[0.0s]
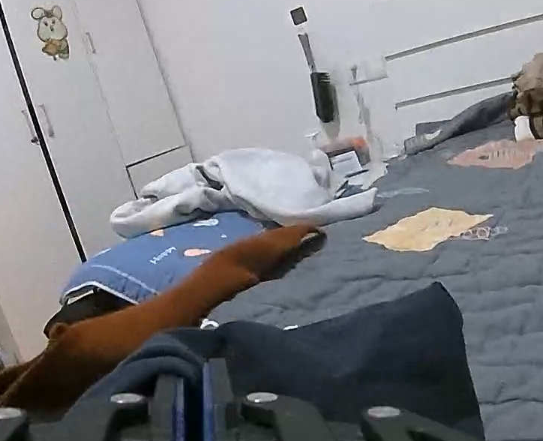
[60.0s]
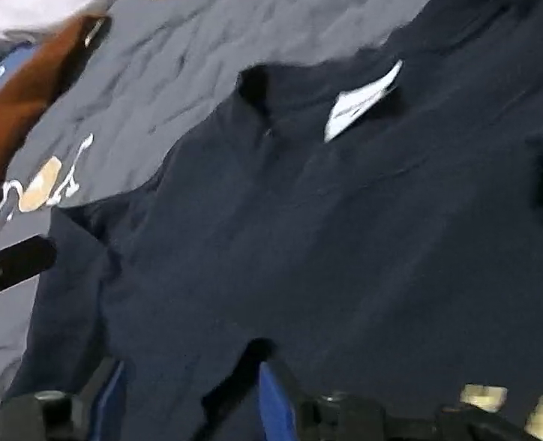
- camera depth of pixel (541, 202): 0.17 metres
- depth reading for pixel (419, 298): 0.18 metres
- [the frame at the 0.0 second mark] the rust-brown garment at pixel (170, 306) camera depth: 0.74 metres
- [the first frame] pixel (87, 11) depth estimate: 2.23 metres
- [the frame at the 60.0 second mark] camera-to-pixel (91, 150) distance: 0.47 metres
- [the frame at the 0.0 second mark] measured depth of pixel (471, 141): 1.45 metres
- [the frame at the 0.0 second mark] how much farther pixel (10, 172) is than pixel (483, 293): 1.28 metres
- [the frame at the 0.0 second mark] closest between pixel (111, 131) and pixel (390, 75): pixel (390, 75)
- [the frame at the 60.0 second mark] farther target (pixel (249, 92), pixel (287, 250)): pixel (249, 92)
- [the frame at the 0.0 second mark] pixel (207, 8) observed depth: 2.27 metres
